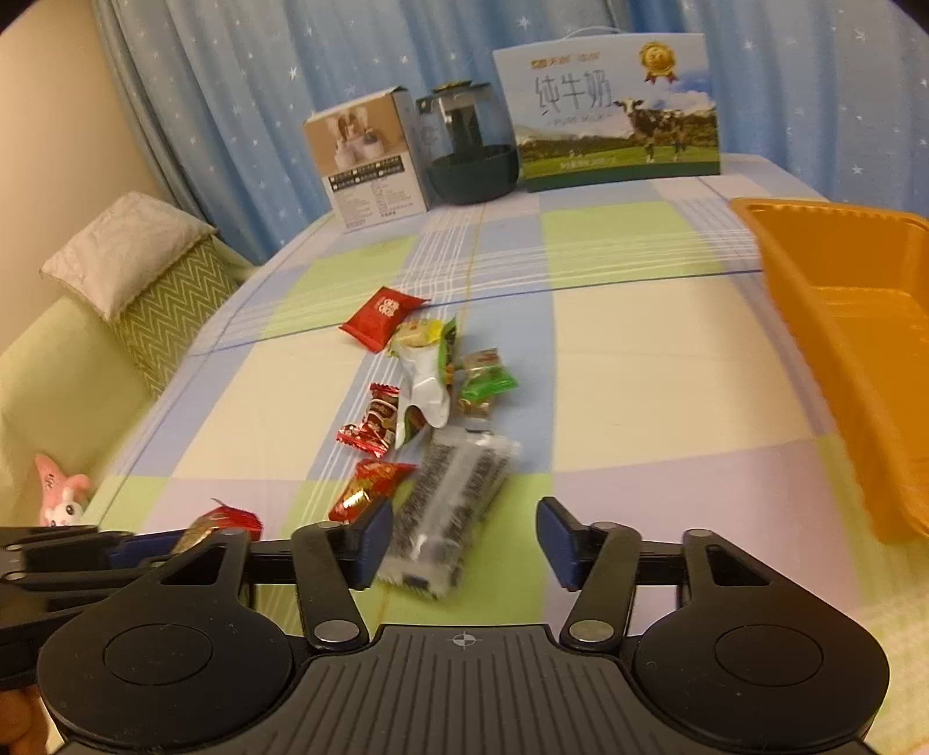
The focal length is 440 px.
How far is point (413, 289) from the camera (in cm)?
38.8
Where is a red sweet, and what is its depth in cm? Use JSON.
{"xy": [385, 310], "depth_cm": 33.8}
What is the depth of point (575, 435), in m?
0.23
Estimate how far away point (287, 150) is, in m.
0.99
